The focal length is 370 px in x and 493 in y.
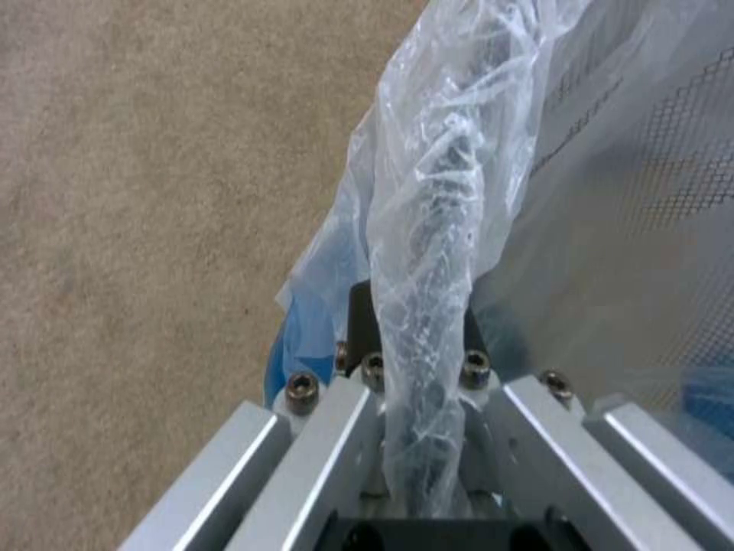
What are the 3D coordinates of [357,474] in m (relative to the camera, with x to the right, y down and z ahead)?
(-0.003, 0.034, 0.086)

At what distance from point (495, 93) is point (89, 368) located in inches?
16.16

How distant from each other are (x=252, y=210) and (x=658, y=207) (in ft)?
1.228

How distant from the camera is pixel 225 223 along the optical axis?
1.383 feet

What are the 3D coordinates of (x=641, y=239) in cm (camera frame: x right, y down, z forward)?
(14.4, -1.6, 19.6)

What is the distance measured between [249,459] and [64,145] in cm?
49.2

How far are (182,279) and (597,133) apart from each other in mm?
381

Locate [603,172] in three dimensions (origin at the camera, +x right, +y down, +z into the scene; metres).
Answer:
(0.118, -0.040, 0.186)

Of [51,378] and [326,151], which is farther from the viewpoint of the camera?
[326,151]

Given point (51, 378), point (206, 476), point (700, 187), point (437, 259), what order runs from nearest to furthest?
1. point (206, 476)
2. point (437, 259)
3. point (700, 187)
4. point (51, 378)

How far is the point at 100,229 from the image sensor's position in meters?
0.395

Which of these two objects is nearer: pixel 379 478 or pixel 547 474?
pixel 547 474

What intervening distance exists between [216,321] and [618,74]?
0.365 m

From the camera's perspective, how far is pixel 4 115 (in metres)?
0.420

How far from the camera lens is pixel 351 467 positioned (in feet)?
0.268

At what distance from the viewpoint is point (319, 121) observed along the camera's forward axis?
0.487m

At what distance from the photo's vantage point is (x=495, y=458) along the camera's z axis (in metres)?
0.095

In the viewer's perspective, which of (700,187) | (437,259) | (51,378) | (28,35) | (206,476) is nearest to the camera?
(206,476)

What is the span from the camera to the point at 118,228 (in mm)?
399

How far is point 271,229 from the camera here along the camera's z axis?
16.88 inches

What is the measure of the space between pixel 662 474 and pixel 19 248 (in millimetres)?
518

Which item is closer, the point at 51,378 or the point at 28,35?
the point at 51,378

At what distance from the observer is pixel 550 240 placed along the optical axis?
0.214 m
